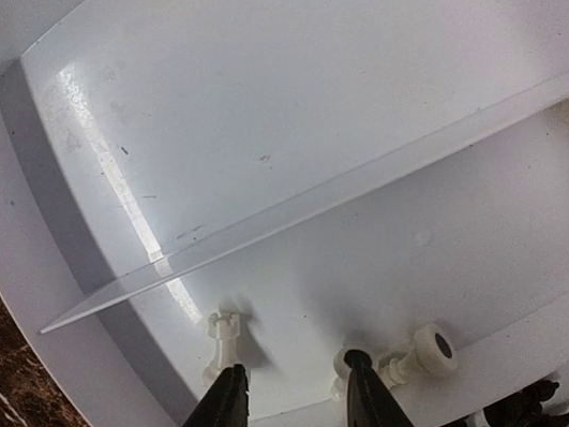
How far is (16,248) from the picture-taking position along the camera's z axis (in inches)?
4.34

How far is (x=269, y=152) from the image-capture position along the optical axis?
11.2 cm

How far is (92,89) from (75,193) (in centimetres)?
3.9

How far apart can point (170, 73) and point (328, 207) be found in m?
0.066

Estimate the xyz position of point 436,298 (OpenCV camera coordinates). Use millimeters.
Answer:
(53, 30, 118)

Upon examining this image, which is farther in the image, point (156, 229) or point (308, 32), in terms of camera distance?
point (156, 229)

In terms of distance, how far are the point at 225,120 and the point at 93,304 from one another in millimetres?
79

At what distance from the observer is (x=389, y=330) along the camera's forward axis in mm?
123

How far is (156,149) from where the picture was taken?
0.380ft

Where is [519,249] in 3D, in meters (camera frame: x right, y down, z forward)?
(0.082, 0.013, 0.111)

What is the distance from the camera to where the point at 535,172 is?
104 mm

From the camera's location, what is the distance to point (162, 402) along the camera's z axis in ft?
0.471

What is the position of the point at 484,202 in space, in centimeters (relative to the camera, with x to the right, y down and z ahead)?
(6.6, -0.3, 10.8)

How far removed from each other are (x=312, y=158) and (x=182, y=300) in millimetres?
69

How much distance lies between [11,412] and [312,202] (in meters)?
0.239

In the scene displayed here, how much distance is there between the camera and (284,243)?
11.9 cm

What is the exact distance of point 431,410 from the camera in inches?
4.13

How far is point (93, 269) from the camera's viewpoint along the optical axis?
130 millimetres

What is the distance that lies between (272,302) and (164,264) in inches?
1.54
